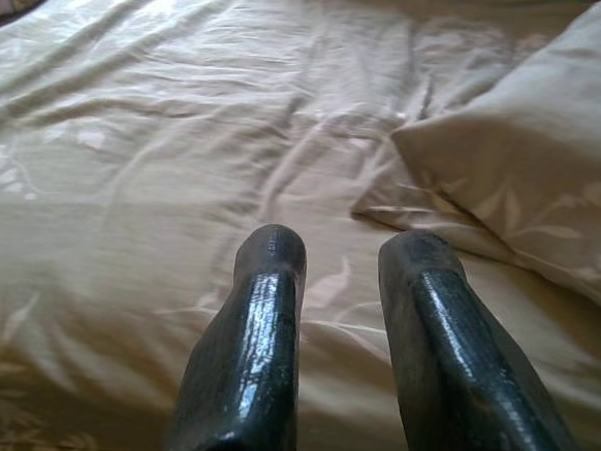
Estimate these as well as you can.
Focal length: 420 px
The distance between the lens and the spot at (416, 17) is 52.7 centimeters.
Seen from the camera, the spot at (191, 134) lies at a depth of 37.9 centimeters.
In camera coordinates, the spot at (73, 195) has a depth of 33.5 centimeters.
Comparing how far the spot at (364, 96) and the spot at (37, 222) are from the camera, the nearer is the spot at (37, 222).
